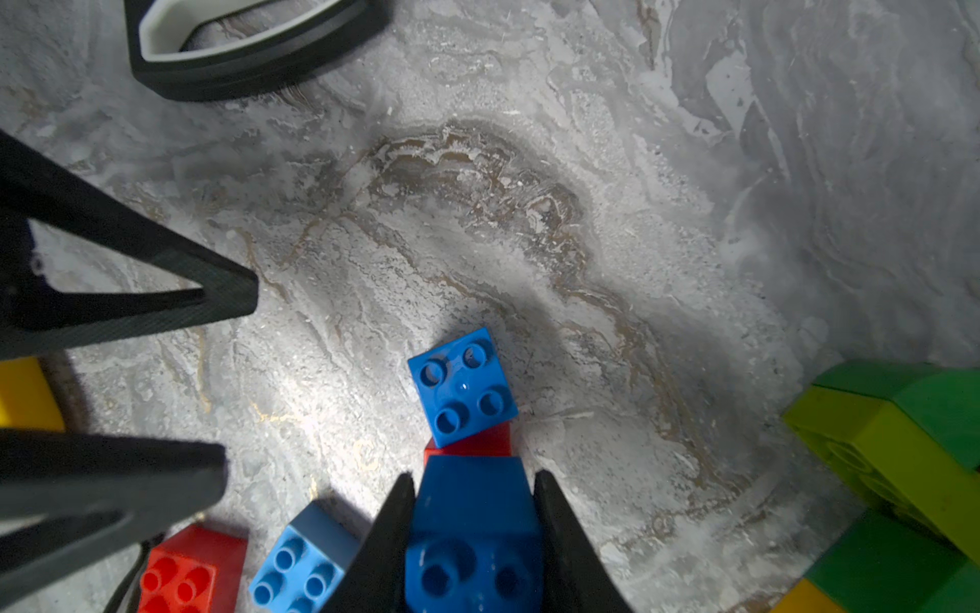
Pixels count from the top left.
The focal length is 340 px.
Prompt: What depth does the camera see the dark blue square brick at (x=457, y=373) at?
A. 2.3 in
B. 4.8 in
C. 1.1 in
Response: B.

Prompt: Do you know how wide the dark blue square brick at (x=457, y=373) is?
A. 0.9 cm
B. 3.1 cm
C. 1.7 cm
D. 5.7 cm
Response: B.

